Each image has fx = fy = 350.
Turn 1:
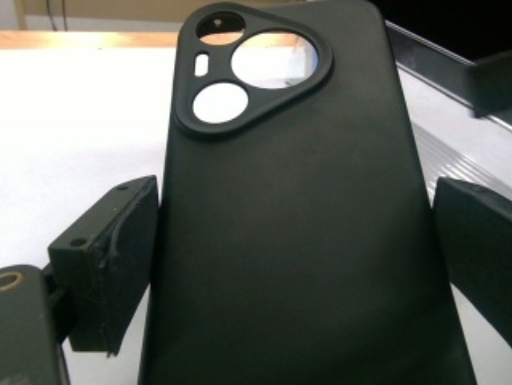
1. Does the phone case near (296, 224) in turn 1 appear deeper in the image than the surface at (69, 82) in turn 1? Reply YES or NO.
NO
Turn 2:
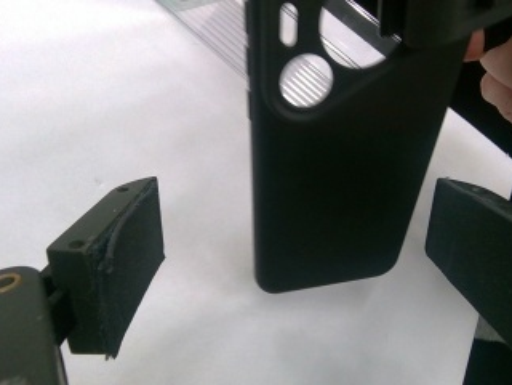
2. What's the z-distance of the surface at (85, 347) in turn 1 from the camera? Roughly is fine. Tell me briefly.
Looks like 7 centimetres.
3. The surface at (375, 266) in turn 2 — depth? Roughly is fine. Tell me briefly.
Looks like 18 centimetres.
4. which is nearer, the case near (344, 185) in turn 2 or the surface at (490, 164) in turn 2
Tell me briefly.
The nearer one is the case near (344, 185) in turn 2.
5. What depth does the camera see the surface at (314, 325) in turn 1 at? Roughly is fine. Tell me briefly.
About 7 centimetres from the camera.
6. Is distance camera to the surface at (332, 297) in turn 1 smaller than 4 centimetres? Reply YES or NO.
NO
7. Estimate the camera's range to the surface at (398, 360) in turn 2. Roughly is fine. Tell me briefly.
The surface at (398, 360) in turn 2 sits about 21 centimetres away.
